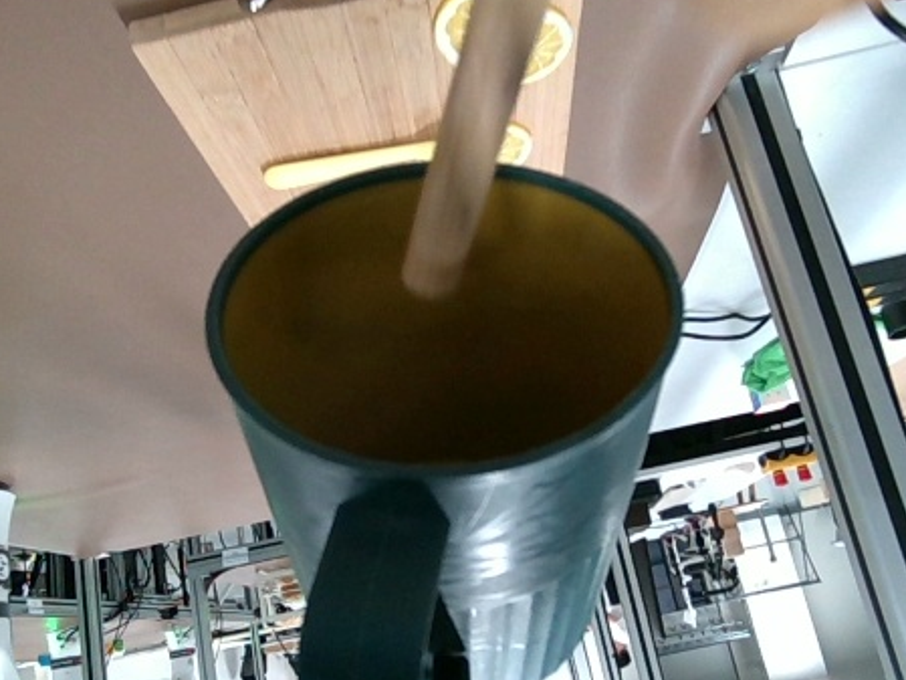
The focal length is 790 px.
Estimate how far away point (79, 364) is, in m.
0.78
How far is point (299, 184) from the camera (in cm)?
52.9
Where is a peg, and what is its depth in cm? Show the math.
Location: (475, 120)
Endpoints: (446, 101), (509, 122)
Span in the image = sqrt((509 - 446)^2 + (122 - 101)^2) = 66 px
Actual span ≈ 1.1 cm
Depth = focal length * actual span / span in the image = 790 * 1.1 / 66 = 13.2 cm
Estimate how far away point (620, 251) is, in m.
0.15
